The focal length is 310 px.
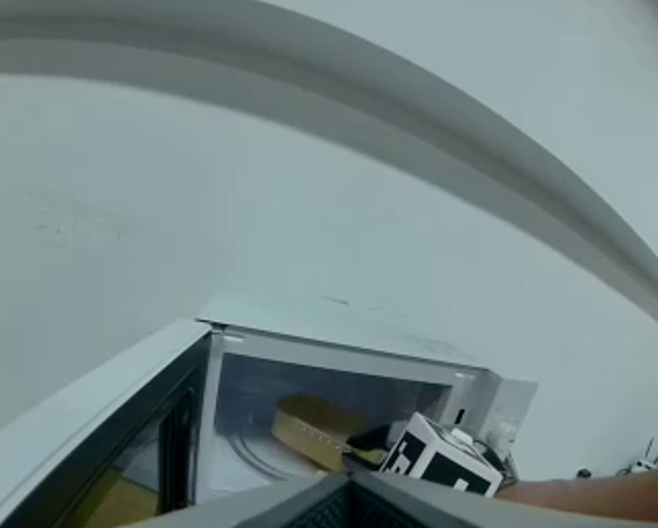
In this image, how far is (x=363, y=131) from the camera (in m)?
0.724

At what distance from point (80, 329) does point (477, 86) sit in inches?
40.10

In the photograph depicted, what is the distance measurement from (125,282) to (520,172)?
1075 millimetres

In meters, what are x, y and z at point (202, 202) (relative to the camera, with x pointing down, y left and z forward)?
(-0.136, 0.268, 0.643)

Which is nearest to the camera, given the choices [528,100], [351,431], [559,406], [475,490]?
[475,490]

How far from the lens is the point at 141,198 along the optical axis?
0.611 meters

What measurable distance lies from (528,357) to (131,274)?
3.819 ft

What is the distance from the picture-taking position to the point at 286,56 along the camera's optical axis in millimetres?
665

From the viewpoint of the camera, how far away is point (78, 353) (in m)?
0.573

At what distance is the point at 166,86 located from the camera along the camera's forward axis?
61.8cm

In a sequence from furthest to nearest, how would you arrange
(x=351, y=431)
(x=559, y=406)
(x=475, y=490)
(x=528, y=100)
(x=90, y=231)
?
(x=559, y=406)
(x=528, y=100)
(x=90, y=231)
(x=351, y=431)
(x=475, y=490)

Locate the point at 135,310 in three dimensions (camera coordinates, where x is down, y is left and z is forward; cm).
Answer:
(8.8, 42.3, 60.7)

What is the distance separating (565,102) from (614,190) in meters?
0.321

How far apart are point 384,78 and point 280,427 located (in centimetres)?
72.7

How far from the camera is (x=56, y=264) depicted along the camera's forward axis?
1.848ft

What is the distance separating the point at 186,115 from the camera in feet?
2.070

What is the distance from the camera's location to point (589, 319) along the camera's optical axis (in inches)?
37.76

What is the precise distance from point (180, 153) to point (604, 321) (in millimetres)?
1549

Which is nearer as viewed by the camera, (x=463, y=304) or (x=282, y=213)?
(x=282, y=213)

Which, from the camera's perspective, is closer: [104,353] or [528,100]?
[104,353]

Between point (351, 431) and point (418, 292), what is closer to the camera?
point (351, 431)

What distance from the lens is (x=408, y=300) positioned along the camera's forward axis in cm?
76.1

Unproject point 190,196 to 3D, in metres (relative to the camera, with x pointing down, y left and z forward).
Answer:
(-0.150, 0.293, 0.637)
